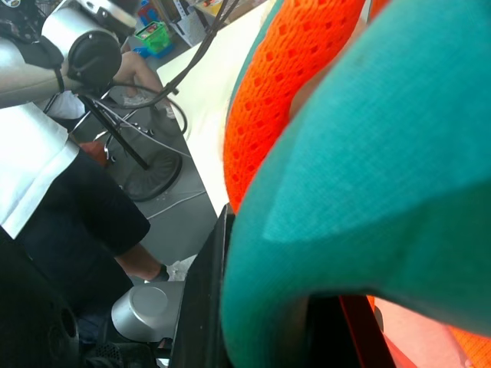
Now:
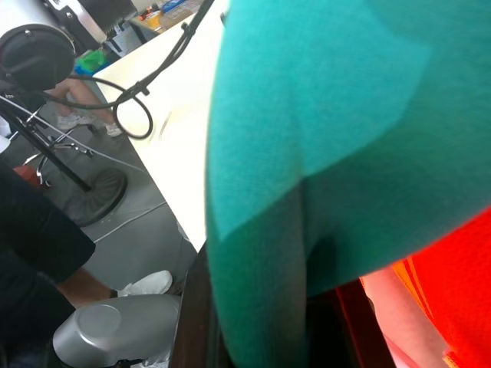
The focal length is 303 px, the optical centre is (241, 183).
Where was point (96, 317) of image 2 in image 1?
[147, 297]
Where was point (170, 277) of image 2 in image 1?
hidden
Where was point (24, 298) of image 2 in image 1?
[90, 268]
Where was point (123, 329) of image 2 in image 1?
[169, 311]
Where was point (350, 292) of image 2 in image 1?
on the gripper
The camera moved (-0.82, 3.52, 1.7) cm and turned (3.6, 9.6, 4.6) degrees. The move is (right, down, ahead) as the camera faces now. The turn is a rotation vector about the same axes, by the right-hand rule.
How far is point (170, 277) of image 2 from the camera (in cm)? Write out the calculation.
Same point in image 1: hidden, so can't triangulate
Depth by eye: about 95.7 cm
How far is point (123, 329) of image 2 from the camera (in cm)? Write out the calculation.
Same point in image 1: (169, 311)
Lens distortion: small
With the camera's turn undone = (169, 311) rotated by (-3.6, -9.6, -4.6) degrees = (122, 350)
Disparity in y = 350 - 329 = 21 px
Pixels from centre = 350 - 183 = 167 px
Depth = (focal length * move down - pixels from centre * move ahead) / disparity = (303 * 3.52 - 167 * 1.7) / 21 = (1066.56 - 283.9) / 21 = 782.66 / 21 = 37.3 cm
